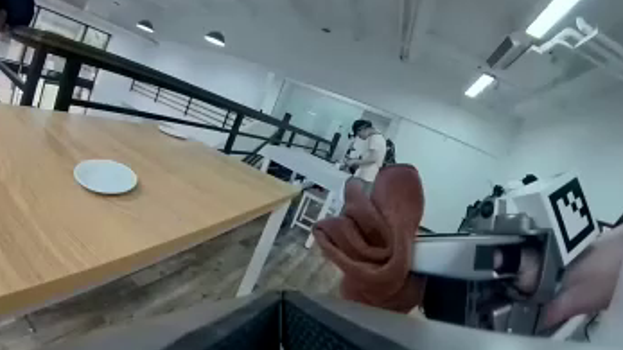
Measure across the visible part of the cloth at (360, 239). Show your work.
True size ≈ 7.1 cm
Edges: (315, 239), (415, 239)
Size in the image = 415 − 315 = 100 px
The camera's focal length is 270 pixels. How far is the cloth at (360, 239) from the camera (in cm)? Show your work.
Depth = focal length × true size ÷ size in the image = 270 × 7.1 ÷ 100 = 19.2 cm
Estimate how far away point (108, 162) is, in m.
0.568
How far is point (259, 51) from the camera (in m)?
6.085
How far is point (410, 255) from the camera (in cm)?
17.1
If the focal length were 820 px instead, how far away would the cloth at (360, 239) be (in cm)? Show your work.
Depth = focal length × true size ÷ size in the image = 820 × 7.1 ÷ 100 = 58.2 cm
